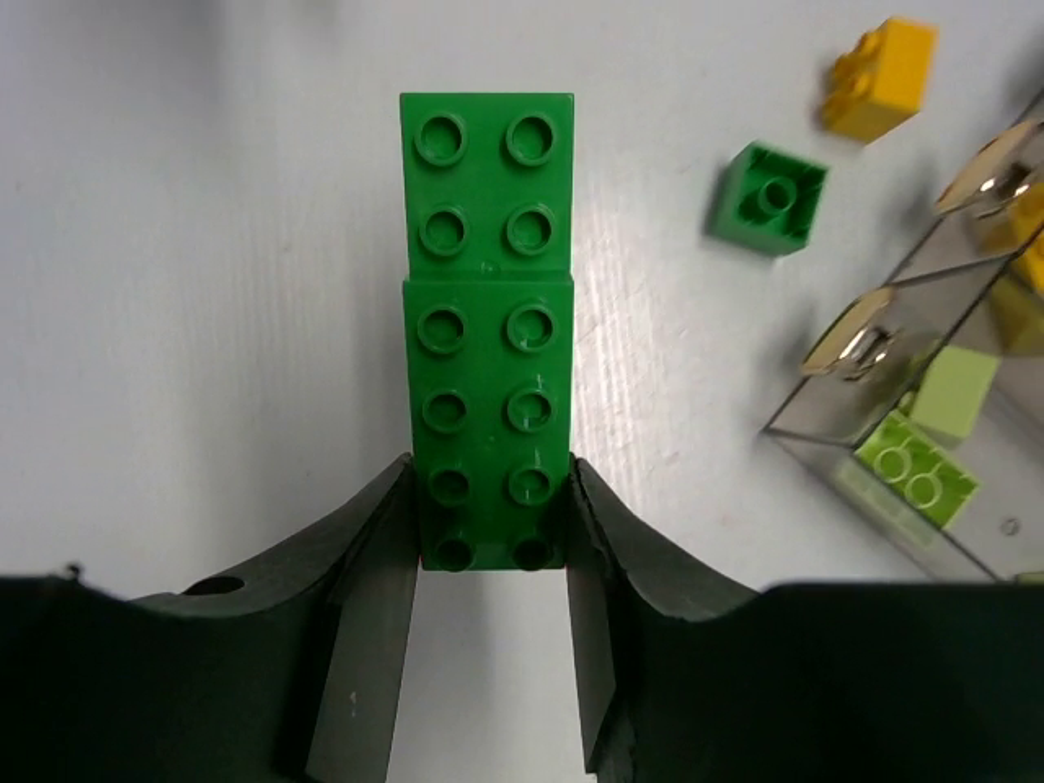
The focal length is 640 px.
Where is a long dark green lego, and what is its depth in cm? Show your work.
Pixel: (486, 159)
Edge pixels: (486, 94), (490, 567)
Span in pixels = √((490 - 486)² + (567 - 94)²) = 473 px
True span ≈ 9.5 cm
Depth = focal length × true span / span in pixels = 640 × 9.5 / 473 = 12.9 cm
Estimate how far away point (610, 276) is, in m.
0.255
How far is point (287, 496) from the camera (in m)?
0.248
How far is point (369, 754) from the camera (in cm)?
9.3
